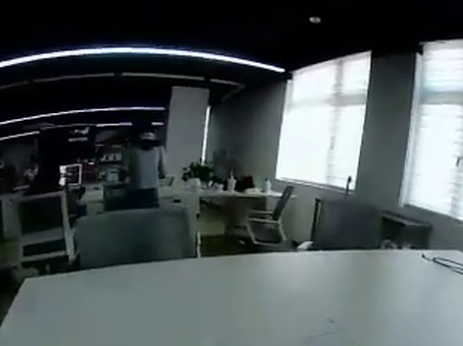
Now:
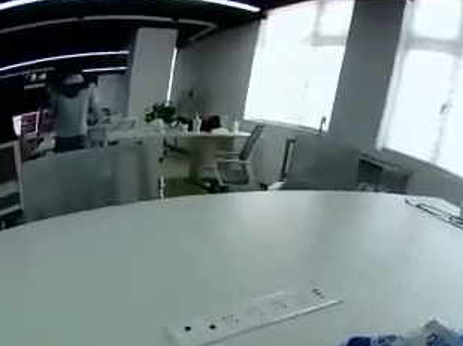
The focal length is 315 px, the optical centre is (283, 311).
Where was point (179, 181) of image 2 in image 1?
[216, 238]
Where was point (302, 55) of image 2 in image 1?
[327, 115]
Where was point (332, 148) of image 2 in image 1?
[357, 207]
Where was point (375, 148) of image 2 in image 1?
[398, 205]
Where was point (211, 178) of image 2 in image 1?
[245, 236]
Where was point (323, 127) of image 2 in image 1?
[349, 186]
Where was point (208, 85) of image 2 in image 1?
[240, 145]
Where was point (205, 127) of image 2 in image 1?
[239, 187]
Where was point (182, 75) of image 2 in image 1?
[216, 134]
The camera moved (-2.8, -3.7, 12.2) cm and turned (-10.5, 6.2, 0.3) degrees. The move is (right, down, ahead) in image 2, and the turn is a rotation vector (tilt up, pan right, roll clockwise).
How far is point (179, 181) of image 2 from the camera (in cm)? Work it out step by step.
Match in image 1: (216, 238)
Lens distortion: too large to triangulate
Depth ~ 395.8 cm
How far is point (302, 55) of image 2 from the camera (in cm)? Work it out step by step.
Match in image 1: (327, 115)
Lens distortion: too large to triangulate
Depth ~ 283.0 cm
